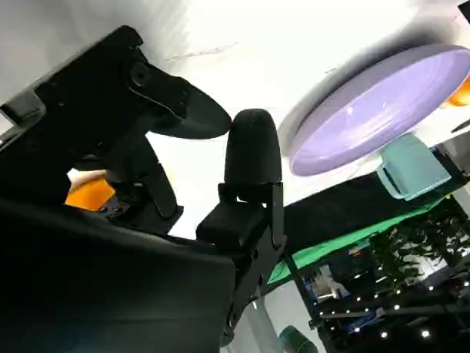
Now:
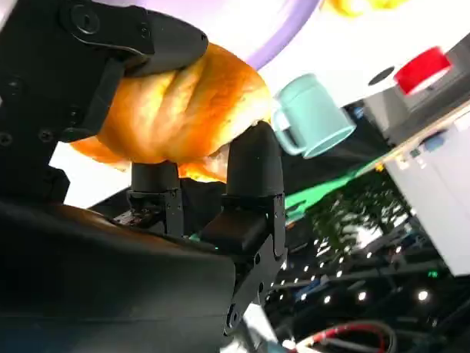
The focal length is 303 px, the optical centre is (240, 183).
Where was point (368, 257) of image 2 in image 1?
[430, 290]
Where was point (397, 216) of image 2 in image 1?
[464, 246]
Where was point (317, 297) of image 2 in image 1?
[371, 331]
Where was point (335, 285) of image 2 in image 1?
[392, 319]
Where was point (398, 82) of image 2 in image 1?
out of view
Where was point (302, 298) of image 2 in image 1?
[356, 331]
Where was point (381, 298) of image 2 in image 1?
[448, 339]
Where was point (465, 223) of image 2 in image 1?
out of view
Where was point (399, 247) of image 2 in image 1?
[467, 282]
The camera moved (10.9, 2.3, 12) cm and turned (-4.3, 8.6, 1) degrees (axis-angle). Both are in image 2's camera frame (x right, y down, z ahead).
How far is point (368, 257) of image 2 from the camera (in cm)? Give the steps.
In image 1: (430, 290)
Lens distortion: small
With the camera's turn undone = (430, 290) rotated by (4.3, -8.6, -1) degrees = (370, 255)
Shift in x = 370 - 368 = 2 px, too small to triangulate
Depth by eye ≈ 466.8 cm
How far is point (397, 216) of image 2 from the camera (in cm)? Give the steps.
In image 1: (464, 246)
Lens distortion: small
With the camera's turn undone = (464, 246) rotated by (4.3, -8.6, -1) degrees = (399, 215)
Shift in x = 399 - 397 = 2 px, too small to triangulate
Depth by eye ≈ 409.1 cm
